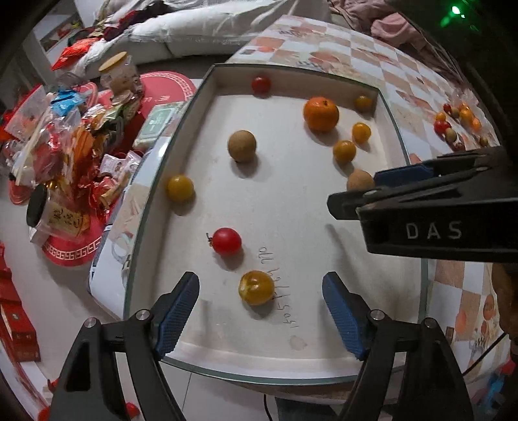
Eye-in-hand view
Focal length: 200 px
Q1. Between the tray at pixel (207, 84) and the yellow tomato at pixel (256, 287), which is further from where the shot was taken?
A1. That's the tray.

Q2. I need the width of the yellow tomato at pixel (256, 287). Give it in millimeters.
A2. The yellow tomato at pixel (256, 287): about 23 millimeters.

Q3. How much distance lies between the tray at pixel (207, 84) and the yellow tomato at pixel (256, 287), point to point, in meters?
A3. They're about 0.212 meters apart.

